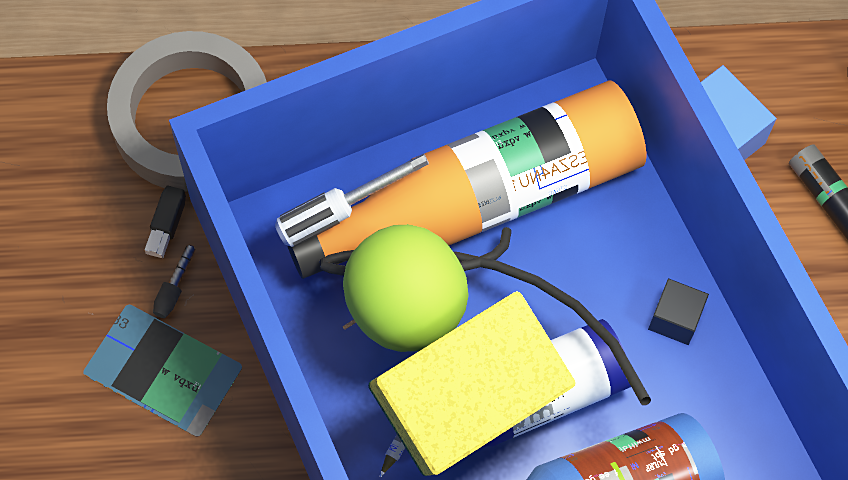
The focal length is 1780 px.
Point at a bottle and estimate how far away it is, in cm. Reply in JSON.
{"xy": [498, 174], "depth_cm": 110.6}
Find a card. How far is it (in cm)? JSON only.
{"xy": [163, 370], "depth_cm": 111.8}
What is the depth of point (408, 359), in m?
0.99
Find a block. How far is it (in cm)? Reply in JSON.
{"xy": [678, 311], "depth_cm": 110.7}
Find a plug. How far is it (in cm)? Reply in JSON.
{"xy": [165, 220], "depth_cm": 114.2}
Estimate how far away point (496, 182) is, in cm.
110.6
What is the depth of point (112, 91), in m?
1.17
